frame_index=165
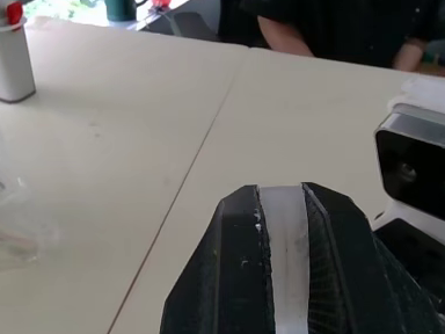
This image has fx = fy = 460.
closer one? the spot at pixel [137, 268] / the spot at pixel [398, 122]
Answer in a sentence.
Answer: Depth-wise, of the spot at pixel [137, 268] and the spot at pixel [398, 122], the nearer is the spot at pixel [398, 122].
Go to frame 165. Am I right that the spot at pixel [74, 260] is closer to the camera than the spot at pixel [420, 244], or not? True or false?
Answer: False
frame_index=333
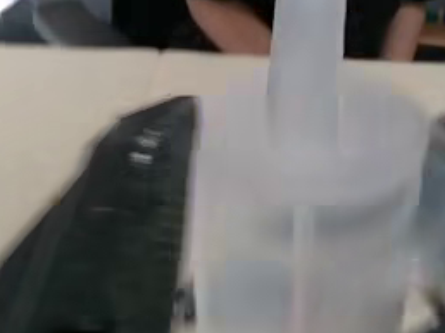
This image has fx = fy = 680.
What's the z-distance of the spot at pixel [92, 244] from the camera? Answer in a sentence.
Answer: The distance from the camera to the spot at pixel [92, 244] comes out to 7.2 centimetres.
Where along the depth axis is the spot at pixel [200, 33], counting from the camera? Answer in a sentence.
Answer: From the viewpoint of this photo, the spot at pixel [200, 33] is 91.1 centimetres away.
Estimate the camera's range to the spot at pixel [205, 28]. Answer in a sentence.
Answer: The camera is separated from the spot at pixel [205, 28] by 89.2 centimetres.
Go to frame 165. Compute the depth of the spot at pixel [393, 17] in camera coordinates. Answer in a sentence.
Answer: The spot at pixel [393, 17] lies at roughly 93.7 centimetres from the camera.
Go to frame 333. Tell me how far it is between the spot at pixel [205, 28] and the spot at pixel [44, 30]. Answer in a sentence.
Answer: The spot at pixel [44, 30] lies at a distance from the spot at pixel [205, 28] of about 23.5 centimetres.
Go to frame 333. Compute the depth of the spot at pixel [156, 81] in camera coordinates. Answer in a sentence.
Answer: The range from the camera to the spot at pixel [156, 81] is 65.0 centimetres.
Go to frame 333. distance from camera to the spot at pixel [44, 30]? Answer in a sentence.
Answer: Seen from the camera, the spot at pixel [44, 30] lies at a depth of 95.5 centimetres.
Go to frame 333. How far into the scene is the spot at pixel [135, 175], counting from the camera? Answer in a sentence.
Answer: The estimated depth of the spot at pixel [135, 175] from the camera is 8.0 centimetres.
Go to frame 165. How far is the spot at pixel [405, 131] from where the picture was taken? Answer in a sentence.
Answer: Along the camera's viewing axis, the spot at pixel [405, 131] is 15.7 centimetres out.
